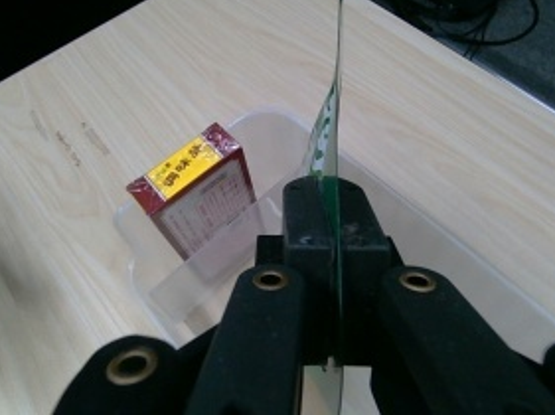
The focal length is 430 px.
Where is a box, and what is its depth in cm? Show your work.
Pixel: (194, 192)
Edges: (154, 224), (243, 155)
Size in pixels = √((243 − 154)² + (224 − 155)²) = 113 px
True size ≈ 5.8 cm
Distance from the camera = focal length × true size / size in pixels = 430 × 5.8 / 113 = 22.1 cm
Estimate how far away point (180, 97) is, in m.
0.42
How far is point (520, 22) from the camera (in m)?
1.37
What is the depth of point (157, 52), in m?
0.45
